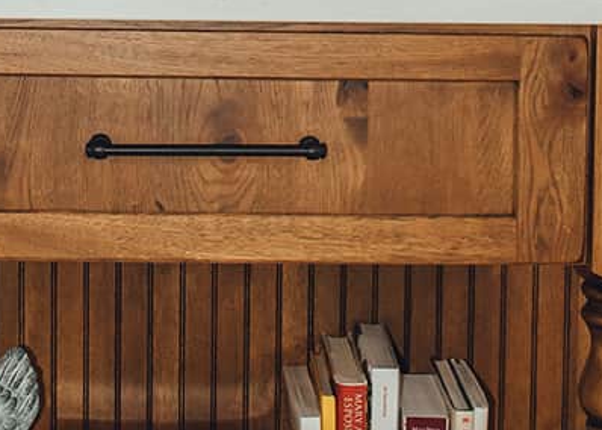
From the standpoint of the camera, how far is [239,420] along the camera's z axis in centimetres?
184

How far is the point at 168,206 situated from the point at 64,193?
9 cm

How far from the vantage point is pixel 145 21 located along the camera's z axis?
4.74ft

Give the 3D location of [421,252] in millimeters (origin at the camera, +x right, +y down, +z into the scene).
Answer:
(99, 31, 1470)

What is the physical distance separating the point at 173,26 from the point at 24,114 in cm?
14

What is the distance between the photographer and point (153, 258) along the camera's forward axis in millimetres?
1454

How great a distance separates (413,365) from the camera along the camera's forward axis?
184 cm

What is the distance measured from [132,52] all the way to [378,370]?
38cm

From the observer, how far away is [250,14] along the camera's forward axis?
4.69ft

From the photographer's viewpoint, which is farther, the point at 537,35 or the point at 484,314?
the point at 484,314

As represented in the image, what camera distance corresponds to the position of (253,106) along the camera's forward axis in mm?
1456

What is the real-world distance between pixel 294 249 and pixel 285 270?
36cm

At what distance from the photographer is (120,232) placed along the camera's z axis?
1.45 meters

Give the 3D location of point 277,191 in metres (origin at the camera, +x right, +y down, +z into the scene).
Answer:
(-0.02, -0.02, 1.46)

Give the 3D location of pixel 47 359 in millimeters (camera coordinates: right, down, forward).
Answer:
(-264, 150, 1814)

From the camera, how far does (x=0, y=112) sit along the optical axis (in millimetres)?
1441

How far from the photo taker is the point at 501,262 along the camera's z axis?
1470mm

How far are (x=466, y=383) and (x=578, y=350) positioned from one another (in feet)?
0.70

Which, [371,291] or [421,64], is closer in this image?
[421,64]

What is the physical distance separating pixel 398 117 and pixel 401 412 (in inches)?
12.1

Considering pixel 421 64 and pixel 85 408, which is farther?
pixel 85 408
